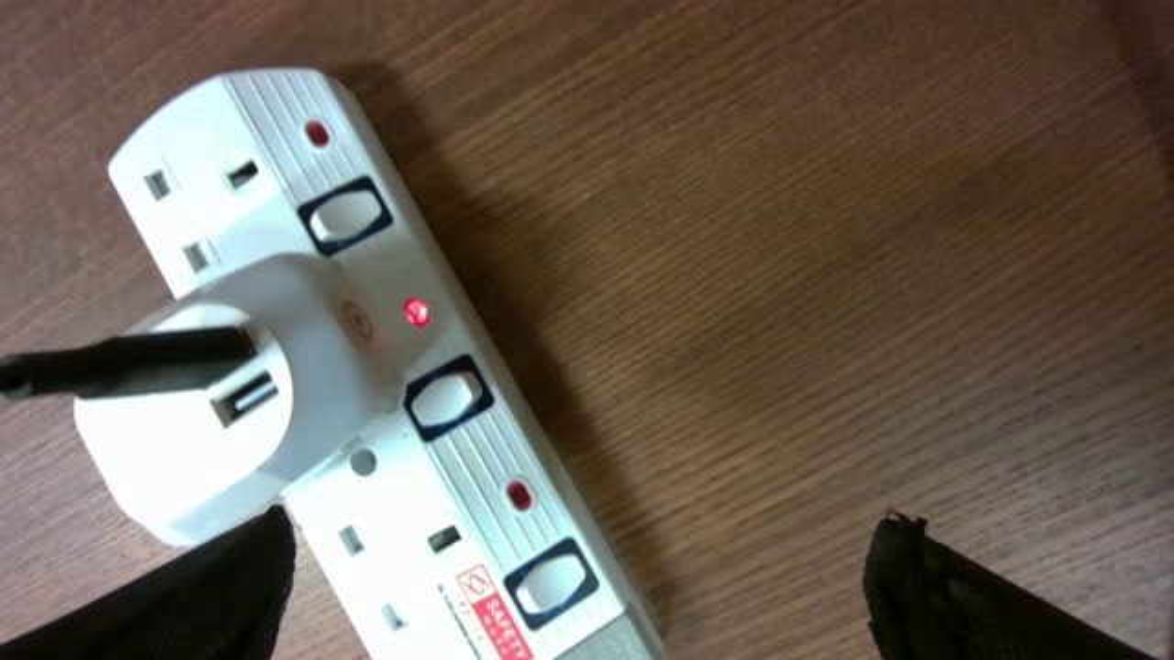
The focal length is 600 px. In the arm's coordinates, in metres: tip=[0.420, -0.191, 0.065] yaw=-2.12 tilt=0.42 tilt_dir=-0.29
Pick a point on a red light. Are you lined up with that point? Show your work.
Red light: pixel (417, 314)
Spot straight below the gripper: (611, 447)
Offset right in the picture ≈ -0.049 m
Offset up in the picture ≈ 0.036 m
Picture right, in the arm's axes = (cos(yaw), sin(yaw)) = (cos(-2.12), sin(-2.12)) = (-0.522, -0.853)
Picture up, in the arm's axes = (-sin(yaw), cos(yaw)) = (0.853, -0.522)
Move = offset right × picture right + offset up × picture up = -0.049 × (-0.522, -0.853) + 0.036 × (0.853, -0.522) = (0.056, 0.023) m
Target = tip + move = (0.420, -0.191) + (0.056, 0.023) = (0.476, -0.168) m
Distance to move = √(0.056² + 0.023²) = 0.061 m
Lined up (within 0.02 m)? 0.061 ≥ 0.02, so no
